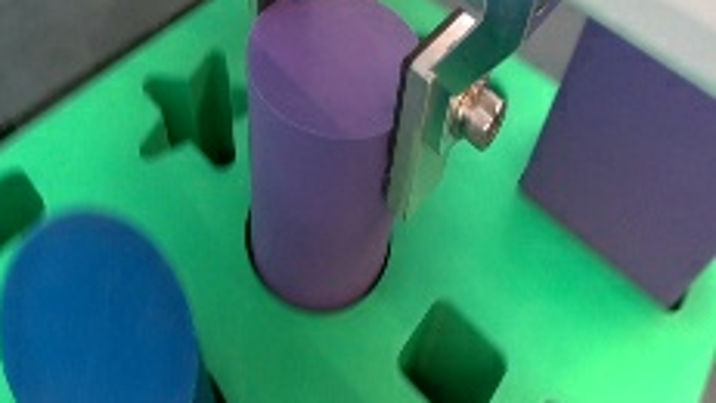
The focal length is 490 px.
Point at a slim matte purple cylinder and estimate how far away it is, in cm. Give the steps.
Location: (323, 63)
Edge pixels: (253, 139), (385, 156)
Apparent size = sqrt((385 - 253)**2 + (156 - 139)**2) = 133 px
Real size ~ 3.7 cm
Depth = focal length * real size / apparent size = 490 * 3.7 / 133 = 13.6 cm
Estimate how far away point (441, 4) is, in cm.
33.2
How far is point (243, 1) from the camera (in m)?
0.242
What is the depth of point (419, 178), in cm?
12.9
